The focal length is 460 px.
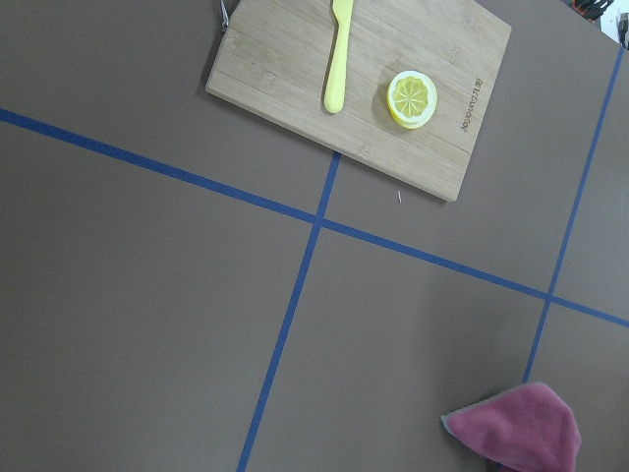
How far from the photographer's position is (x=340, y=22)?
0.494m

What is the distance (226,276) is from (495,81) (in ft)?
1.425

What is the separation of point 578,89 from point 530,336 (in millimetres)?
369

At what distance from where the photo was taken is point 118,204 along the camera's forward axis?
443 millimetres

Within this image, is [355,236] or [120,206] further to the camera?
[355,236]

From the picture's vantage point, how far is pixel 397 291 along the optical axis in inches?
22.72

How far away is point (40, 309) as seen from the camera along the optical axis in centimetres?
42.5

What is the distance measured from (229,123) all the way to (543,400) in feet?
1.873

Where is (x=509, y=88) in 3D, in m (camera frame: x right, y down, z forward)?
(0.263, -0.202, 0.617)

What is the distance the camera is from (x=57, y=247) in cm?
42.6

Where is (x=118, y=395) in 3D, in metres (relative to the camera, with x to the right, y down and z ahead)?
(-0.197, 0.158, 0.459)

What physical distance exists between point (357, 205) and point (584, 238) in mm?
397

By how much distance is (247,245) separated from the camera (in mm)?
496

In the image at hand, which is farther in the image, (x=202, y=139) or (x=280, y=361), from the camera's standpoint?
(x=280, y=361)

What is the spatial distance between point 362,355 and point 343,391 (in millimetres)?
49

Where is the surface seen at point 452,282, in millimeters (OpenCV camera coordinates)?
(183, 58, 609)

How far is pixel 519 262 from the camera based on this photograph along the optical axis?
2.140 feet

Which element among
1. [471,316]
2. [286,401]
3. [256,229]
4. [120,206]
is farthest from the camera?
[471,316]

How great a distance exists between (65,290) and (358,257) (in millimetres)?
313

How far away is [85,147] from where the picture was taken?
0.428m

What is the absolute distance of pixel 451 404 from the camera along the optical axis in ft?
2.059

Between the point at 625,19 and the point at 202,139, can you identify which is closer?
the point at 202,139

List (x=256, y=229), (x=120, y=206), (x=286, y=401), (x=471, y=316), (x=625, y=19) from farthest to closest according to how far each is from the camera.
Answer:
(x=625, y=19) > (x=471, y=316) > (x=286, y=401) > (x=256, y=229) > (x=120, y=206)
